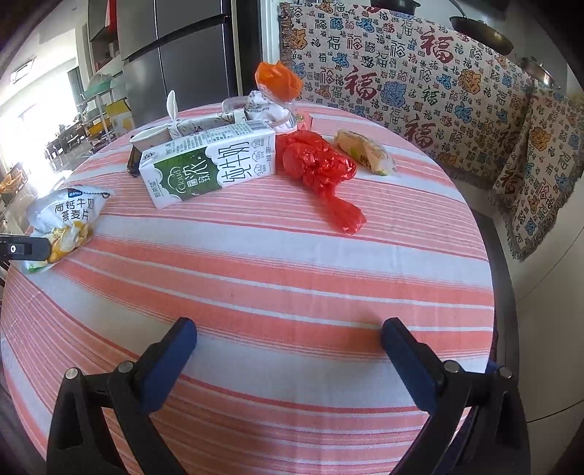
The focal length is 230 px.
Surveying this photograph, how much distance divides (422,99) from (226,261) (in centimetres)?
84.4

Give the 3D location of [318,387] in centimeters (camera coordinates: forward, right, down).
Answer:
(9.7, 1.5, 6.7)

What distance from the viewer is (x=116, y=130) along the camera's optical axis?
1200 millimetres

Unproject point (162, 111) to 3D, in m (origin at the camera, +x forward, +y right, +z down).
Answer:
(0.933, -0.705, -0.792)

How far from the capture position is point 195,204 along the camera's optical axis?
0.184 m

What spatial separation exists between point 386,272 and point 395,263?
0.011 meters

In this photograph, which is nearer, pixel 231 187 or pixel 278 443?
pixel 278 443

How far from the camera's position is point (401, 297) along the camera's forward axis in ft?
0.420

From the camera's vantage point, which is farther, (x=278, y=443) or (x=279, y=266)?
(x=279, y=266)

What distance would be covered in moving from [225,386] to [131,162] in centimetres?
26.0

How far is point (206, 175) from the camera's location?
17.8 centimetres

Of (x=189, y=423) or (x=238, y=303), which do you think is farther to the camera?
(x=238, y=303)

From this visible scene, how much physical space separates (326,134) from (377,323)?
268mm

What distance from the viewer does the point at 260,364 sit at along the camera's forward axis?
0.344 feet

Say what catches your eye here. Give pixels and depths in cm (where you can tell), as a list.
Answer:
- sofa (420, 84): 50.3 cm
- red plastic bag (318, 168): 17.2 cm
- wrapped snack (365, 152): 21.5 cm
- grey fridge (190, 55)
- milk carton (208, 164): 17.1 cm
- orange bag (277, 79): 15.6 cm

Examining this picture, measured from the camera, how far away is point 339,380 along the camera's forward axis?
9.9cm

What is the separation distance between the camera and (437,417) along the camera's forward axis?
4.2cm

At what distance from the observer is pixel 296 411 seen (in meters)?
0.089
